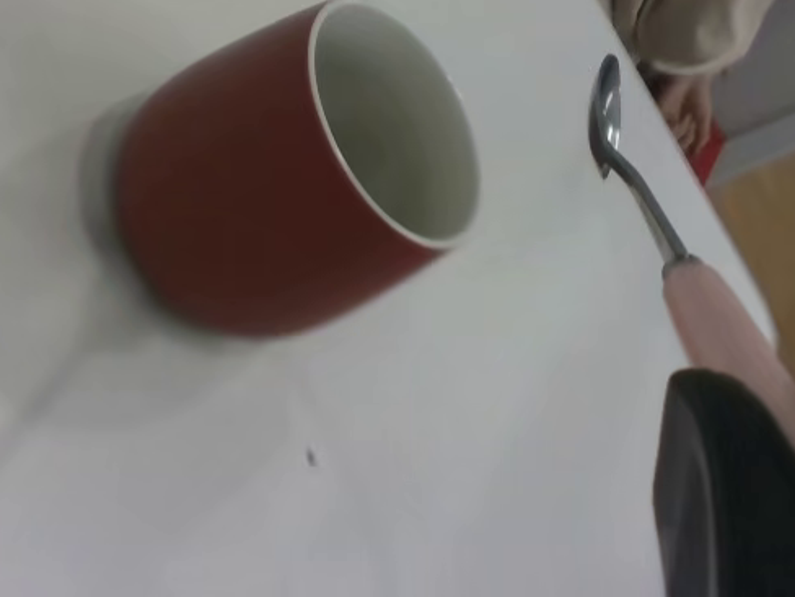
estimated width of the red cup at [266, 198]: 11.4 centimetres
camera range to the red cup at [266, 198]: 27.0 centimetres
